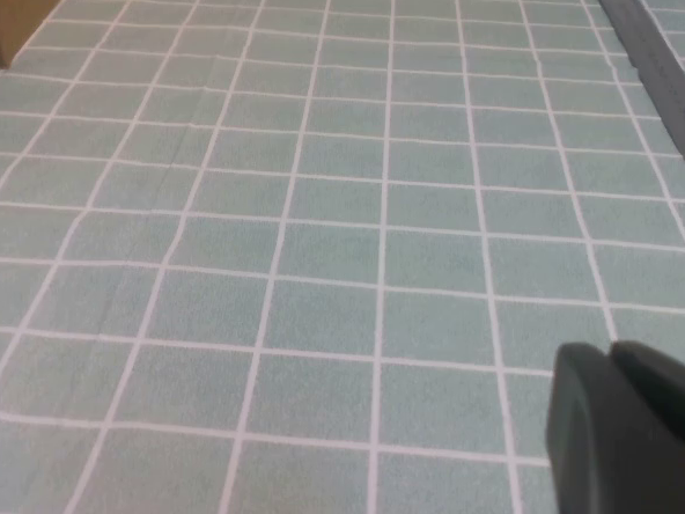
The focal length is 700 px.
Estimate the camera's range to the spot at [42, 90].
43 centimetres
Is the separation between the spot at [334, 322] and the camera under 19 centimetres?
no
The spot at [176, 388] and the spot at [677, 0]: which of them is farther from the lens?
the spot at [677, 0]
